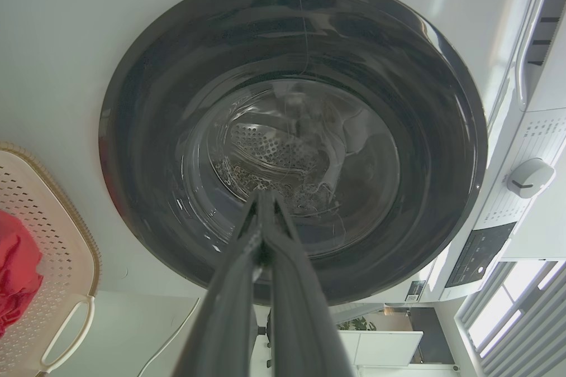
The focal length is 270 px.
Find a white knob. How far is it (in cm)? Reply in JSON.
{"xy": [531, 177], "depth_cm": 36.5}
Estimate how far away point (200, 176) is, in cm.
41.2
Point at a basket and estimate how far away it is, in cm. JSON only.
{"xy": [31, 210], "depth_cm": 38.0}
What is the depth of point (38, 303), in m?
0.448
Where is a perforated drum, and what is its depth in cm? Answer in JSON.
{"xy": [265, 149], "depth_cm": 40.2}
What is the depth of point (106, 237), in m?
0.476
